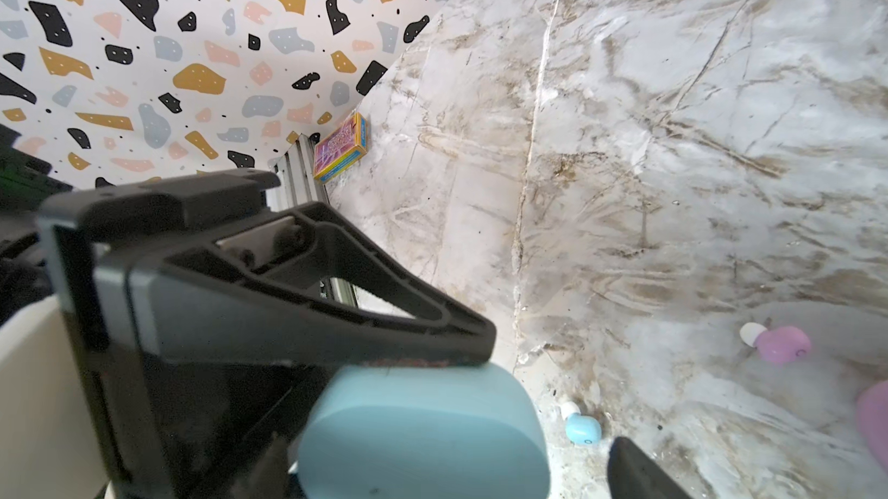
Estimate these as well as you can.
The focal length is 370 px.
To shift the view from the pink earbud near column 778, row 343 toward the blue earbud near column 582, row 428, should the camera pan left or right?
Left
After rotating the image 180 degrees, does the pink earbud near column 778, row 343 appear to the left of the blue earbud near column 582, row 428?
Yes
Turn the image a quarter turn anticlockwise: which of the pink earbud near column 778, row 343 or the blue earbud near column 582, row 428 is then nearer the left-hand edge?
The pink earbud
